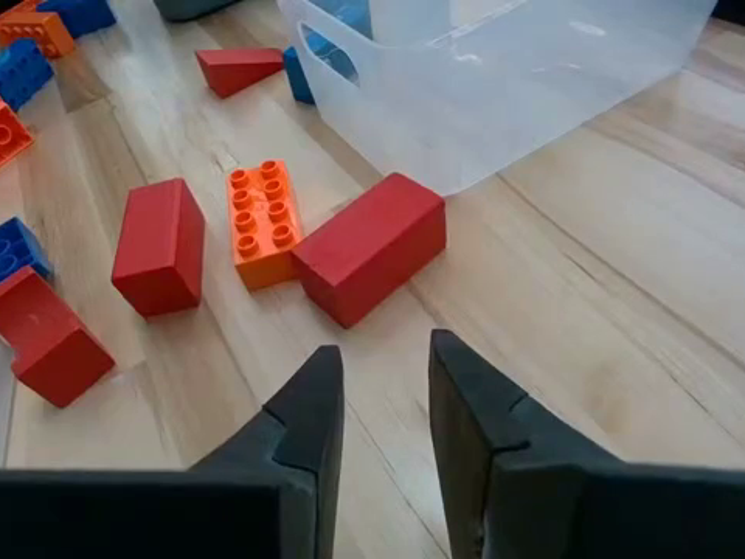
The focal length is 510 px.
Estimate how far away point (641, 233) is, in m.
0.204
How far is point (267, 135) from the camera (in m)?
0.307
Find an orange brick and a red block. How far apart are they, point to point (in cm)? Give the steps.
Orange brick: at (263, 222), depth ≈ 23.3 cm
Red block: at (367, 246), depth ≈ 19.6 cm
Gap across the image ≈ 4.6 cm
Depth gap = 23.3 - 19.6 = 3.7 cm
Total distance = √(gap across the image² + depth gap²) = √(4.6² + 3.7²) = 5.9 cm
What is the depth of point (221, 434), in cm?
19.2
